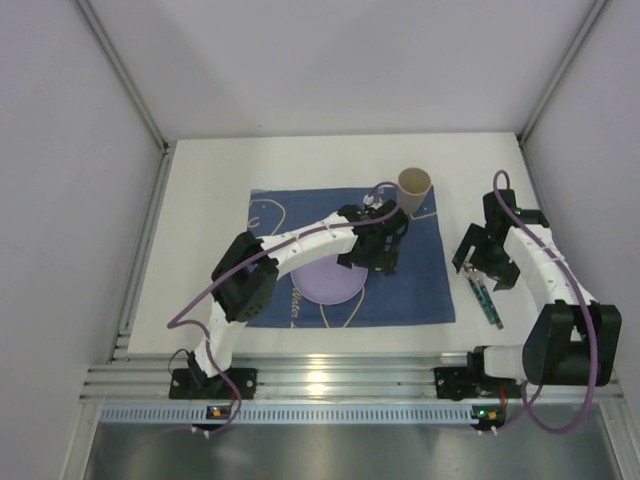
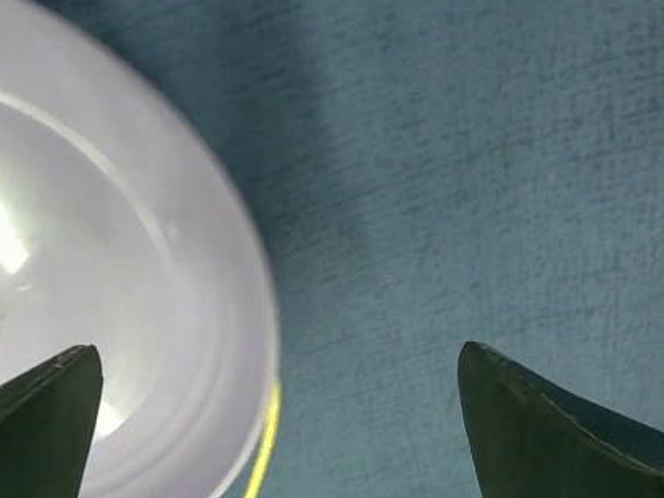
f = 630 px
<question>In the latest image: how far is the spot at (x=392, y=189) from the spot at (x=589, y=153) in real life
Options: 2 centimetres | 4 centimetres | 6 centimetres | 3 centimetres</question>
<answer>6 centimetres</answer>
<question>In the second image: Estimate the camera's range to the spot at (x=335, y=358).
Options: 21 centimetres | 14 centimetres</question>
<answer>21 centimetres</answer>
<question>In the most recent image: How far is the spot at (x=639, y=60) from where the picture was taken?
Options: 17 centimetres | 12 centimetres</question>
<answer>17 centimetres</answer>
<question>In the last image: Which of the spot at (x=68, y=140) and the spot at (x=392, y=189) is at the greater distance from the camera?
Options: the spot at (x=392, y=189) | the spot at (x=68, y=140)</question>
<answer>the spot at (x=392, y=189)</answer>
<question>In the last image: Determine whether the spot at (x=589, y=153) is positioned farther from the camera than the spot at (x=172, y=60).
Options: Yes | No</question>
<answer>Yes</answer>
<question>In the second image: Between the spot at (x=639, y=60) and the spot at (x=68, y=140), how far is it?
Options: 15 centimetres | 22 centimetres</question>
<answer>15 centimetres</answer>
